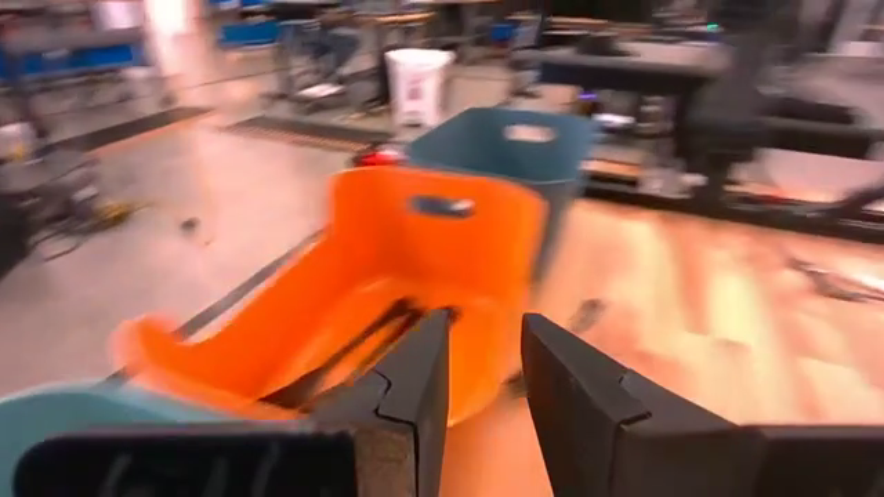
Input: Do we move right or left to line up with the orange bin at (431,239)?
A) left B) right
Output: A
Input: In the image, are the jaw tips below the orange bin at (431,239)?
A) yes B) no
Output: A
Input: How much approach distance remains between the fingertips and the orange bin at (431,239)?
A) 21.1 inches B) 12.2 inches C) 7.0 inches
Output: B
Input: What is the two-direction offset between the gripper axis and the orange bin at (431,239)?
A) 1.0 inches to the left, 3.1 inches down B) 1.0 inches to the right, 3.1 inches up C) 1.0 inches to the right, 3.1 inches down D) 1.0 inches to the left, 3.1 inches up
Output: A
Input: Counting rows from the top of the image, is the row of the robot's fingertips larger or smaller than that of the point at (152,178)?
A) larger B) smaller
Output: A
